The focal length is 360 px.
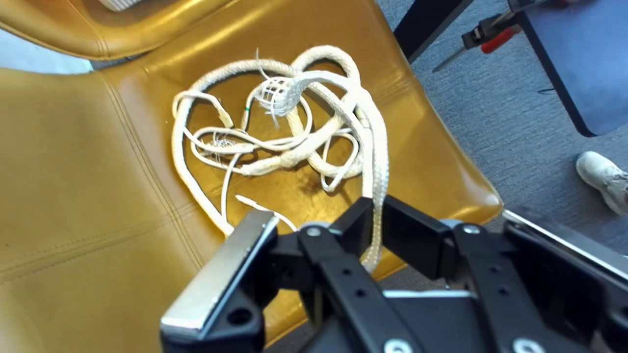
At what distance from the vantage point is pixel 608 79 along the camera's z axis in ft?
1.48

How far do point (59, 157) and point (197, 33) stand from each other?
0.26 m

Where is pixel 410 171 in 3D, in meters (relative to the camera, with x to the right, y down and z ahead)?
(0.141, -0.008, 0.523)

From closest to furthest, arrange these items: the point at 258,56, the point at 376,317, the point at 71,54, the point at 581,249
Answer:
the point at 376,317 < the point at 581,249 < the point at 71,54 < the point at 258,56

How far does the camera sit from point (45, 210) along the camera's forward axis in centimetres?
31.0

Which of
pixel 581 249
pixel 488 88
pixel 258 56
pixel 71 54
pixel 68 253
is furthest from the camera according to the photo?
pixel 488 88

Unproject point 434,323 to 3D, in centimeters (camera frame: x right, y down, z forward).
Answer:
(2.8, 3.5, 8.5)

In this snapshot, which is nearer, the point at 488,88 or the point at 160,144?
the point at 160,144

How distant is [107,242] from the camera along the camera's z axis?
1.178 ft

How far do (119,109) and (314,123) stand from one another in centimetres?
25.4

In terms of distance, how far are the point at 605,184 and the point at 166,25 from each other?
148.4 centimetres

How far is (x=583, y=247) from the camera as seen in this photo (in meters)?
0.11

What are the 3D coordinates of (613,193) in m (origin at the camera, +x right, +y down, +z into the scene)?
(1.055, 0.057, 1.272)

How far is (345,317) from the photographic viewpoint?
0.08m

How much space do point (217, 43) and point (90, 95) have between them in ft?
0.59

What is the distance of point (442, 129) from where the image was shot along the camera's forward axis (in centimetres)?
53.6

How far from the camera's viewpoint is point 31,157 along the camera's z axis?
320 mm

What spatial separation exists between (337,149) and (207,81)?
0.20 metres

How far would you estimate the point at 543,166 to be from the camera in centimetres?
135.9

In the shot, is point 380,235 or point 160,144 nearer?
point 380,235

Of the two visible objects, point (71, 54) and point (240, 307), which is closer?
point (240, 307)

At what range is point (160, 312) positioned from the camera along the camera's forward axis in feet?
1.21

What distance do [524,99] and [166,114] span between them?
1346 mm
